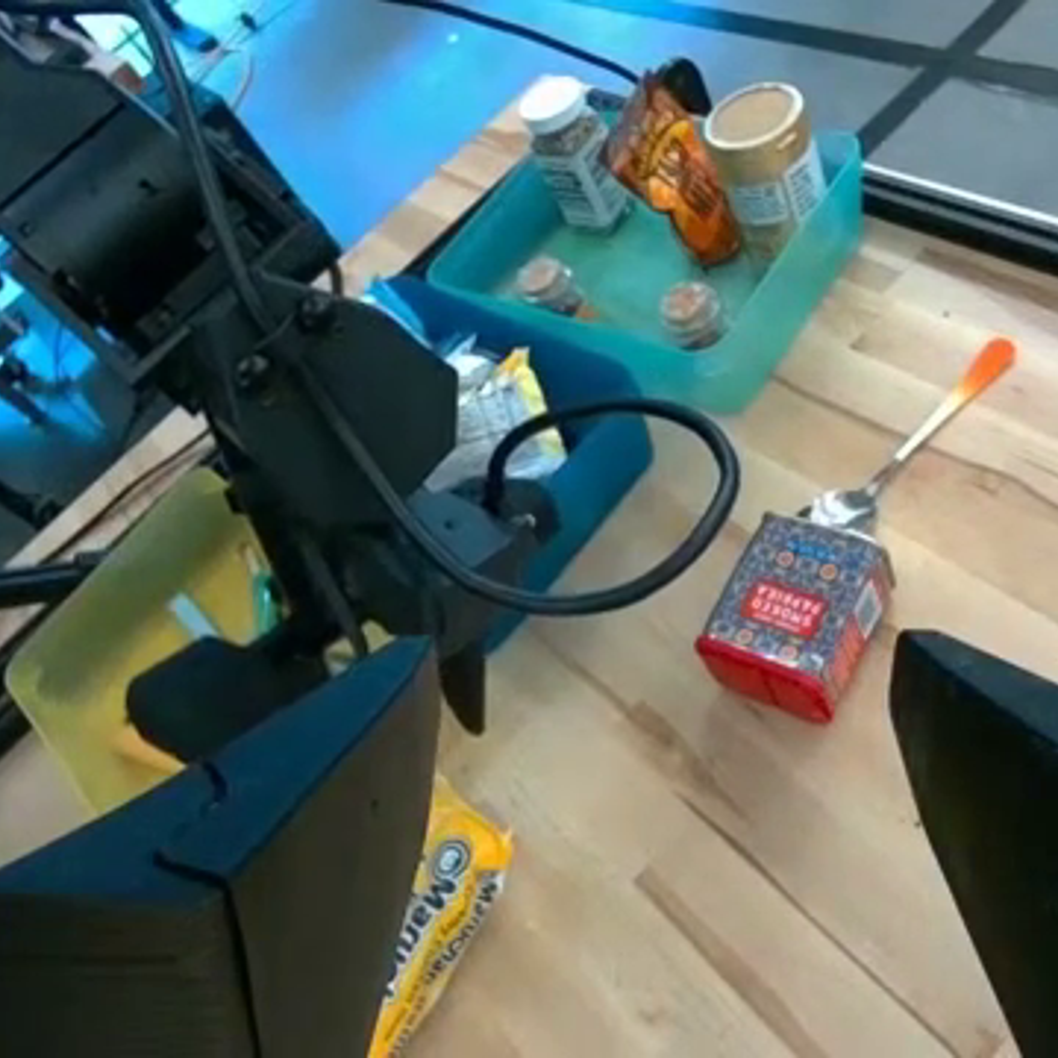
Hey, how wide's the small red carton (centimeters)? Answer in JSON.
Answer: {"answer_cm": 6.8}
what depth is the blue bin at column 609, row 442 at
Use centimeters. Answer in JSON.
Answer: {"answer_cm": 54.1}
